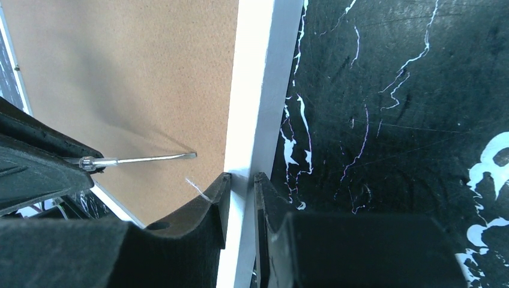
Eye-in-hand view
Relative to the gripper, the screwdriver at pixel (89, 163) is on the left.
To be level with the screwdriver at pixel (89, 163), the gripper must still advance 0.020 meters.
